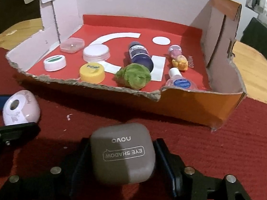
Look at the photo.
Width across the taupe eye shadow case at (122,153), please. [inches] -> 1.8 inches
the depth at the taupe eye shadow case at (122,153), in inches? -> 3.9 inches
